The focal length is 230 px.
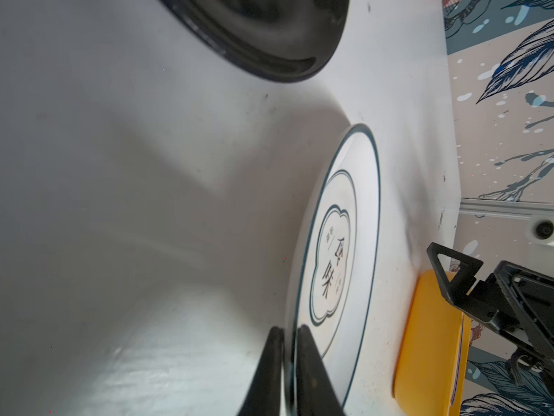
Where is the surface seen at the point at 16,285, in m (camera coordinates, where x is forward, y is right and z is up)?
(0.065, -0.068, -0.019)

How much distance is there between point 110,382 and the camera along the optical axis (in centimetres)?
8.4

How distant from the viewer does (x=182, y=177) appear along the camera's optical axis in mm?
92

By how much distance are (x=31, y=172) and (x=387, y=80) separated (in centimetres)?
27.2

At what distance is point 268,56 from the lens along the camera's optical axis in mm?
96

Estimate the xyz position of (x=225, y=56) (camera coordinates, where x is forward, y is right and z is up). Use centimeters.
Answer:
(8.2, -1.8, 5.0)

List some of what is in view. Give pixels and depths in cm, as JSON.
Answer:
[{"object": "white flower plate", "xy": [339, 252], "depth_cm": 17.7}]

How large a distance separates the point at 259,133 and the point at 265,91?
0.80 inches

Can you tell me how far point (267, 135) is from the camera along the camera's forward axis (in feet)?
0.392

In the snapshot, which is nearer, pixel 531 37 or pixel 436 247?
pixel 436 247

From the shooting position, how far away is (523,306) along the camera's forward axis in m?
0.201

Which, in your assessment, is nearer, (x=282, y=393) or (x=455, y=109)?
(x=282, y=393)

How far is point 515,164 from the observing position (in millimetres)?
603

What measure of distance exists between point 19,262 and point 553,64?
0.711 metres

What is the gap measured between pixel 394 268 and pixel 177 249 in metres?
0.297

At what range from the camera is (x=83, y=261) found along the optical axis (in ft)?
0.243

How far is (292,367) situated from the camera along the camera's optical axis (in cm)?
8.2

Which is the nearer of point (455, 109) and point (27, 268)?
point (27, 268)
